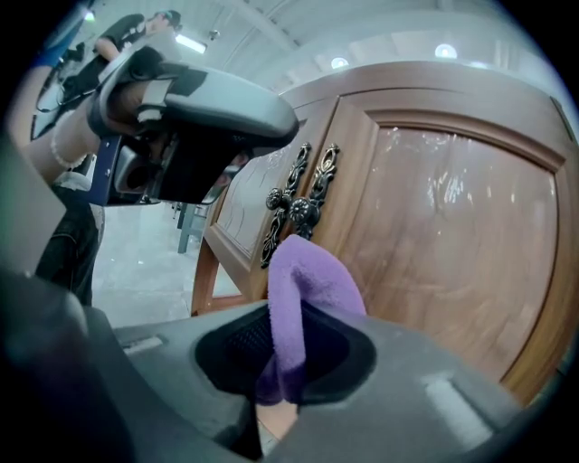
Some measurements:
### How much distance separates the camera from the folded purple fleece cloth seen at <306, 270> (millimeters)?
~85mm

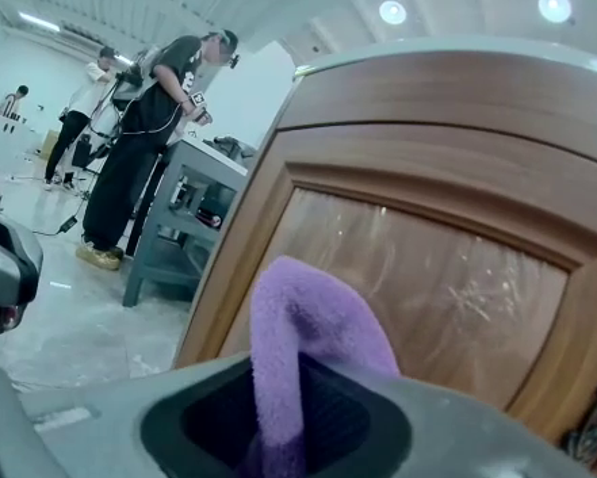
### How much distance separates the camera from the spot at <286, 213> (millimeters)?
~157mm

